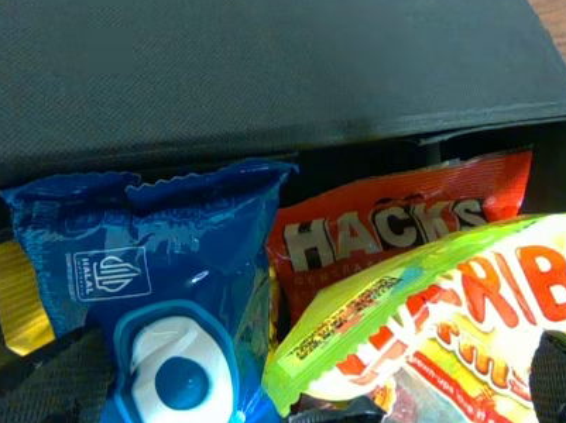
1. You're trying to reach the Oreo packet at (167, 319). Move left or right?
left
